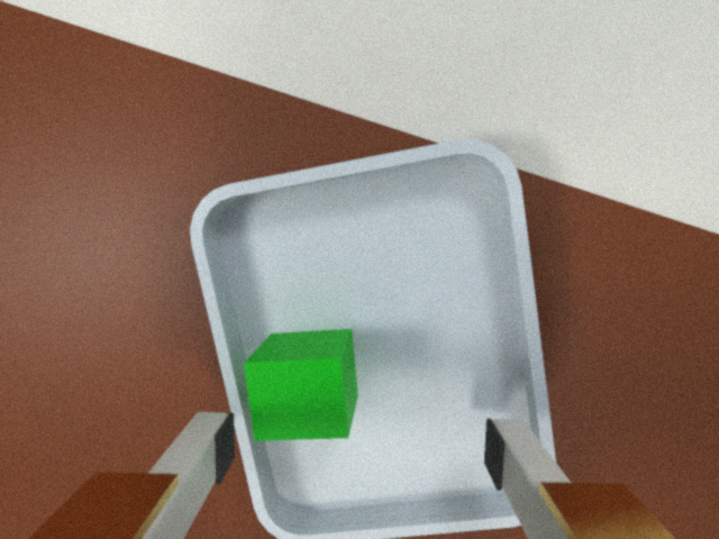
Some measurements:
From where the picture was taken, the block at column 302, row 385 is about 16.8 centimeters away.
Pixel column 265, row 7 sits 18.4 centimeters from the camera.
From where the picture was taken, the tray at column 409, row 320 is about 19.7 centimeters away.
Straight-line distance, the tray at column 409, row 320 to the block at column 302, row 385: 5.5 centimeters.
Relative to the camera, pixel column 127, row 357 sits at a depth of 21.6 centimeters.
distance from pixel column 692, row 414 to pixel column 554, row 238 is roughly 9.6 centimeters
